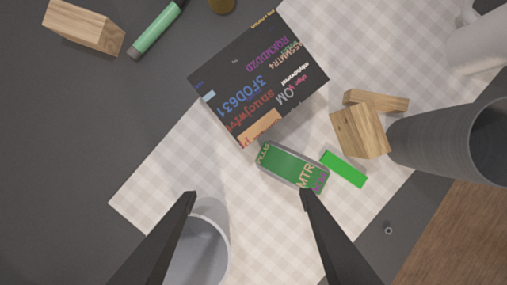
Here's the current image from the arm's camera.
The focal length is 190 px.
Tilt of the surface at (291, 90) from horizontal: 0°
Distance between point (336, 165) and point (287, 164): 11.4 centimetres
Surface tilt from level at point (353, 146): 90°
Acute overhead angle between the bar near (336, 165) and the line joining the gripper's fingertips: 35°
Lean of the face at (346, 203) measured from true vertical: 90°
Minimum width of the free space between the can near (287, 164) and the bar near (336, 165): 1.7 centimetres
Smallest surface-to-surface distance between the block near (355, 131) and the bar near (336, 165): 0.7 centimetres
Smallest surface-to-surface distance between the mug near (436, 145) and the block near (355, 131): 2.9 centimetres
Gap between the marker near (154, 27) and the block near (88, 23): 1.7 centimetres
